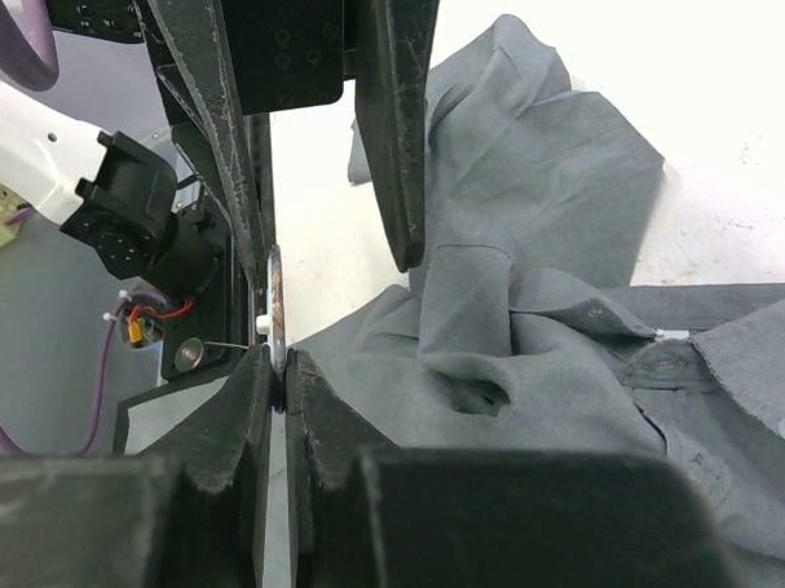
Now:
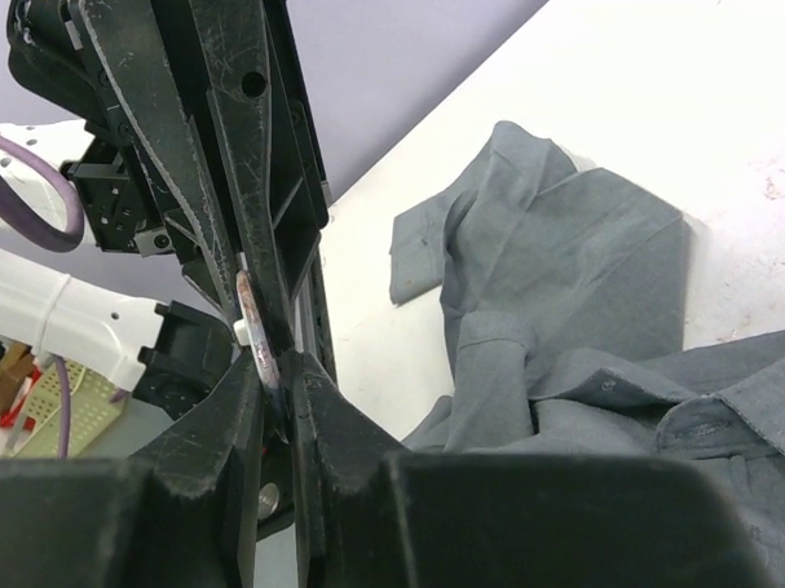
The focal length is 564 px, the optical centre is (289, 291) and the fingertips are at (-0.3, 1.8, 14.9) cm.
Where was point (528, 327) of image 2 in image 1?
[512, 240]
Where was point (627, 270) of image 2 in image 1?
[602, 202]
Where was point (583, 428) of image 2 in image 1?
[566, 347]
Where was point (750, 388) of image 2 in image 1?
[718, 337]
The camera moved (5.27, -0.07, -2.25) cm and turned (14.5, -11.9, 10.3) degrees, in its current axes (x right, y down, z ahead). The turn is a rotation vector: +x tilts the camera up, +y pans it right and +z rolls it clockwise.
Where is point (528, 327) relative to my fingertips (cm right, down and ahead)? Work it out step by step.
Match in image 1: (512, 240)
Lens distortion: small
With the camera's turn undone = (512, 240) rotated by (-14.5, 11.9, -10.3) degrees = (660, 330)
Shift in x = 660 − 528 = 132 px
Pixels from centre = 660 − 289 = 371 px
Depth = (focal length × move right − pixels from centre × move ahead) ÷ shift = (564 × 5.27 − 371 × (-2.25)) ÷ 132 = (2972.28 − (-834.75)) ÷ 132 = 3807.03 ÷ 132 = 28.8 cm
Right of the camera = (x − centre x) × depth ÷ focal length = (528 − 289) × 28.8 ÷ 564 = 12.2 cm
Down from the camera = (y − centre y) × depth ÷ focal length = (327 − 291) × 28.8 ÷ 564 = 1.8 cm
From the fingertips = (right, down, depth) − fingertips = (12.2, 1.8, 28.8) − (-0.3, 1.8, 14.9) = (12.5, 0.0, 13.9) cm
Would closing now pinch that exact spot? no
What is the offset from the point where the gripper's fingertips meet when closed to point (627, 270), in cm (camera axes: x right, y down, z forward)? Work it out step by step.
Match in image 1: (602, 202)
Lens distortion: small
With the camera's turn undone = (602, 202) rotated by (-14.5, 11.9, -10.3) degrees = (756, 270)
Shift in x = 756 − 627 = 129 px
Pixels from centre = 756 − 289 = 467 px
Depth = (focal length × move right − pixels from centre × move ahead) ÷ shift = (564 × 5.27 − 467 × (-2.25)) ÷ 129 = (2972.28 − (-1050.75)) ÷ 129 = 4023.03 ÷ 129 = 31.2 cm
Right of the camera ≈ 19.0 cm
Down from the camera ≈ -1.2 cm
From the fingertips = (right, down, depth) − fingertips = (19.0, -1.2, 31.2) − (-0.3, 1.8, 14.9) = (19.3, -3.0, 16.3) cm
Would closing now pinch that exact spot? no
